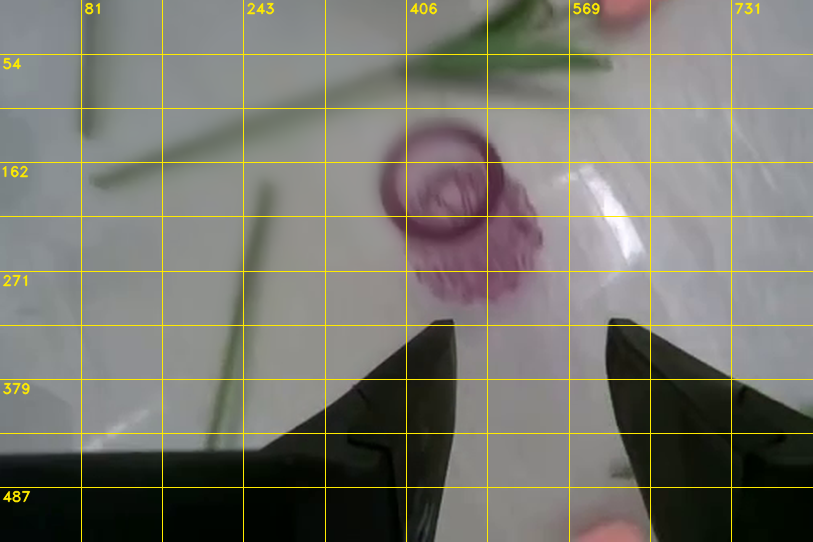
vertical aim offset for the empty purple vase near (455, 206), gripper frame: up by 1.5 cm
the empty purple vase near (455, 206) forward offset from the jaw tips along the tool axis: 5.5 cm
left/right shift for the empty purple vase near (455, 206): left by 1.9 cm
